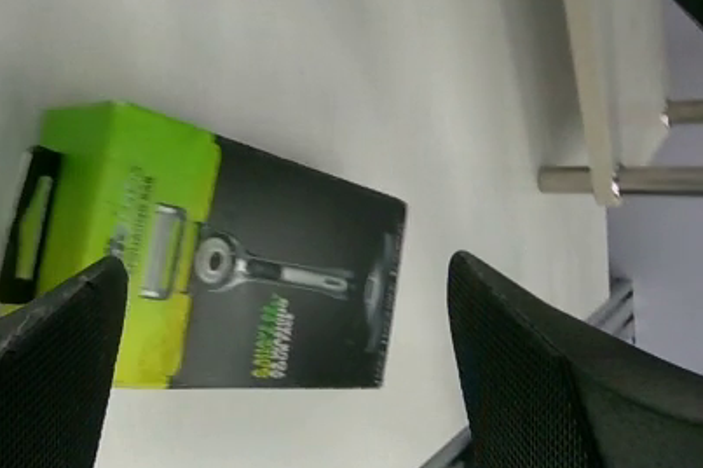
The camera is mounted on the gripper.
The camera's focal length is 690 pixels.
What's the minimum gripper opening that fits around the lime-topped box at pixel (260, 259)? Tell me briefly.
Around 9.5 cm across.
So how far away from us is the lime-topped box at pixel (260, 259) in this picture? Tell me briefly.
Depth: 28.2 cm.
